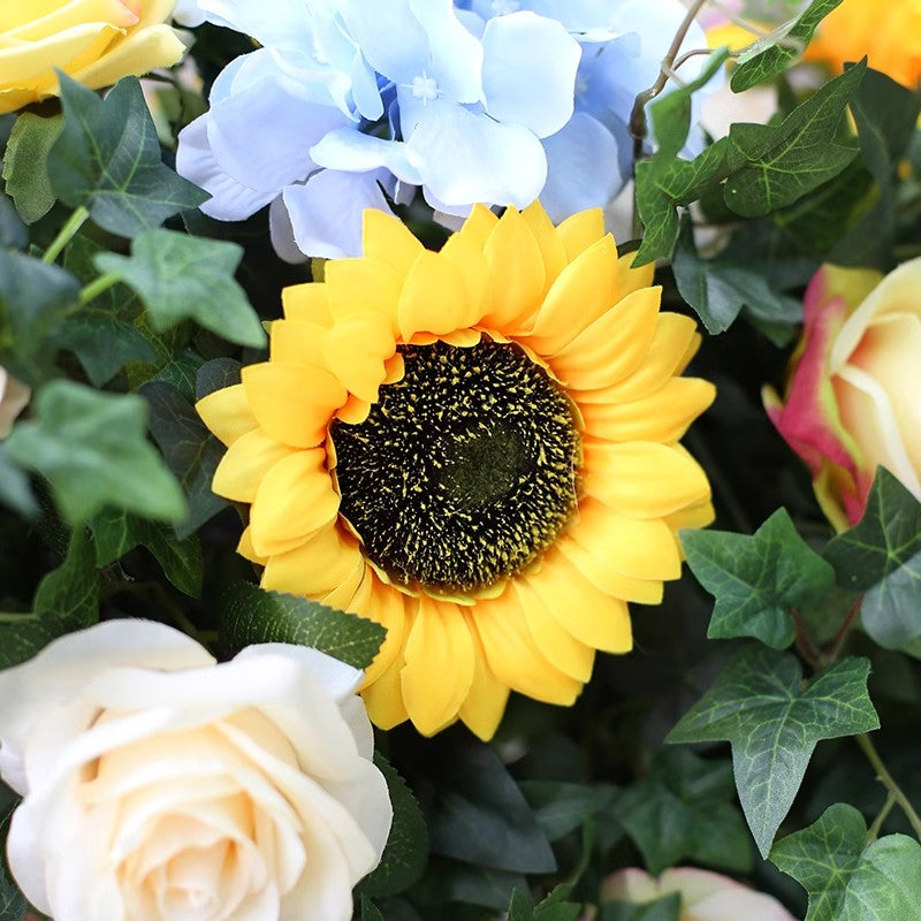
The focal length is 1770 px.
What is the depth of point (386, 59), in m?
0.335
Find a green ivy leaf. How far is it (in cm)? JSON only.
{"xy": [777, 725], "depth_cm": 34.7}
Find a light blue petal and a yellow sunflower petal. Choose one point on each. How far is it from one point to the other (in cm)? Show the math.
Light blue petal: at (476, 158), depth ~ 33.6 cm
Yellow sunflower petal: at (436, 664), depth ~ 34.9 cm
Offset across the image ~ 9.8 cm
Depth offset = 34.9 - 33.6 = 1.3 cm
Distance = sqrt(offset across the image**2 + depth offset**2) = sqrt(9.8**2 + 1.3**2) = 9.9 cm
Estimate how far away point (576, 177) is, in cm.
35.7
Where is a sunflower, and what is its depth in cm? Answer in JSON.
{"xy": [470, 457], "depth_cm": 37.3}
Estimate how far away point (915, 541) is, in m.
0.355
